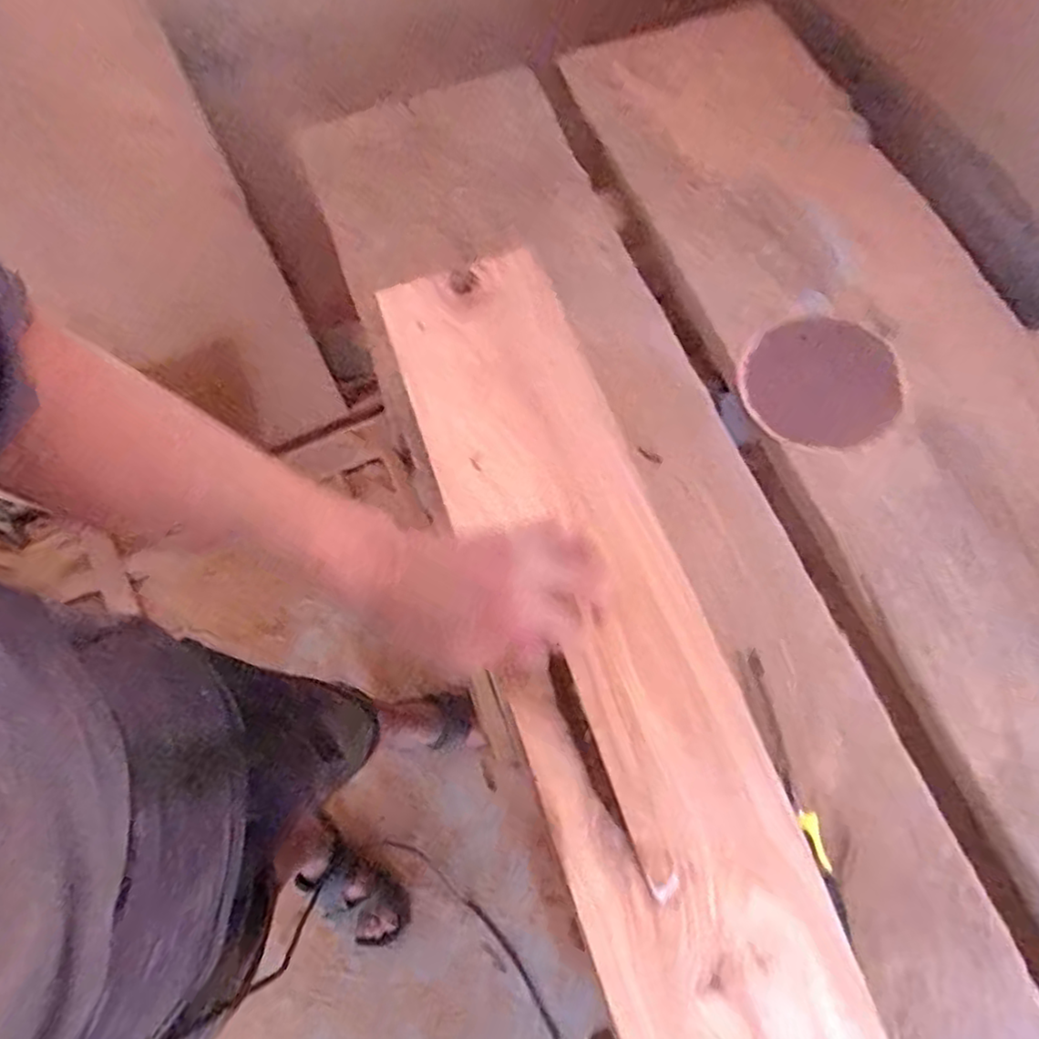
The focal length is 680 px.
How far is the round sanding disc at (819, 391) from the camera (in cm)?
73.3
